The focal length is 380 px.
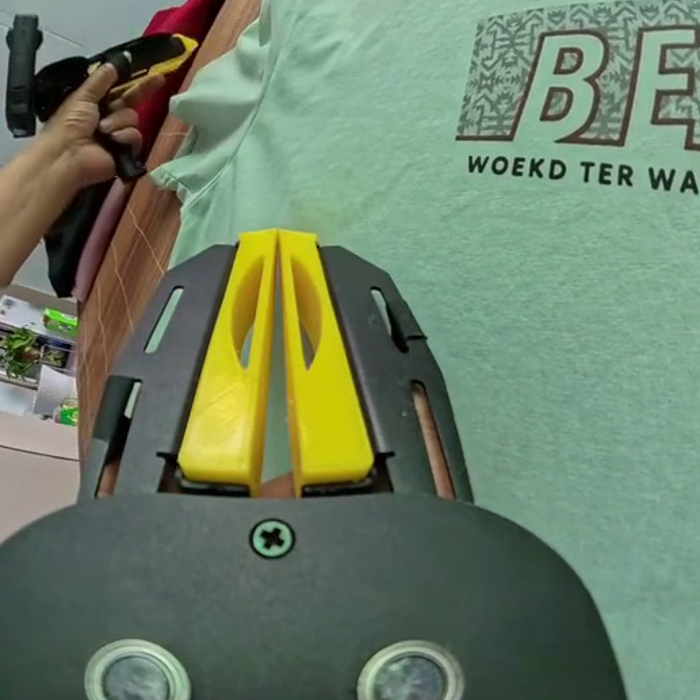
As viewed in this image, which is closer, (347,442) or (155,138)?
(347,442)

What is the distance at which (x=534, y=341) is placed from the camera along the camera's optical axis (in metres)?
0.11

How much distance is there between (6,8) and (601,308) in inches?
77.16

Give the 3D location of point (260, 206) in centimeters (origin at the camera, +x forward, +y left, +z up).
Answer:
(21.0, 5.3, 8.5)

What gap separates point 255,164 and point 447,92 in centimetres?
13.7

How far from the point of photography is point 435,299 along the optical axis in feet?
0.45

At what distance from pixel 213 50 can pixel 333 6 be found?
0.36 metres

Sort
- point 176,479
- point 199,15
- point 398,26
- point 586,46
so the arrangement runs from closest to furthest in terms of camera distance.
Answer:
point 176,479 < point 586,46 < point 398,26 < point 199,15

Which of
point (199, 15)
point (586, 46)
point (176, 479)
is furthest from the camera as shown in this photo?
point (199, 15)

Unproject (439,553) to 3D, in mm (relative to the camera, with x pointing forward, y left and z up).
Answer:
(54, -14, -31)

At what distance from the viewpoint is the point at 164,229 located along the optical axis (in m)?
0.35

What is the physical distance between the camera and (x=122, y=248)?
0.48 metres

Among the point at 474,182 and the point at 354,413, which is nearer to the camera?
the point at 354,413

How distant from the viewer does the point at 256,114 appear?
0.753ft

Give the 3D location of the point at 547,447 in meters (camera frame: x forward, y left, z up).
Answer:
(0.105, -0.058, -0.031)

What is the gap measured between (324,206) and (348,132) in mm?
43

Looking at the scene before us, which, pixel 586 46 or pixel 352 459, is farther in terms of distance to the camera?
pixel 586 46

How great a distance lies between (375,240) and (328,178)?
0.05 meters

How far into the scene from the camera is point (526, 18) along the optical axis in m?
0.11

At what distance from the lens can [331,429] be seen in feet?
0.24

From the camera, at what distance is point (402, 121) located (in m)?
0.15

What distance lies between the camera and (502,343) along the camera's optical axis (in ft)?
0.39

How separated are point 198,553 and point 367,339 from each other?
55 millimetres
